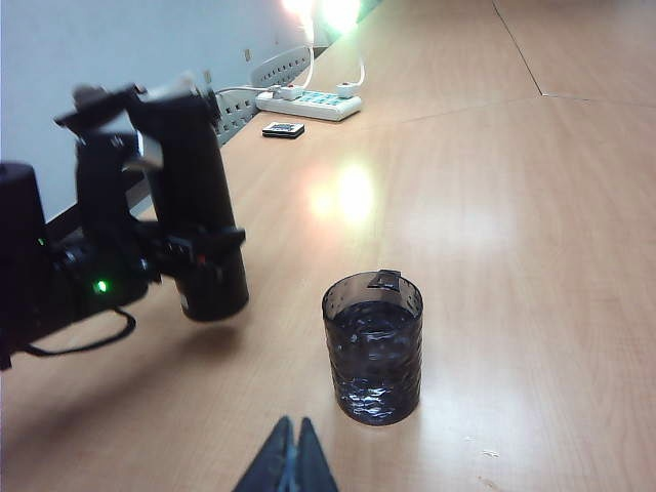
What is the depth gap between the gripper fingertips and the tall matte-black thermos cup near (x=200, y=211), along the approach direction only?
A. 16.4 cm
B. 29.1 cm
C. 51.6 cm
B
Does the end effector need a leftward or rightward shift to align with the tall matte-black thermos cup near (x=200, y=211)?
A. right
B. left
B
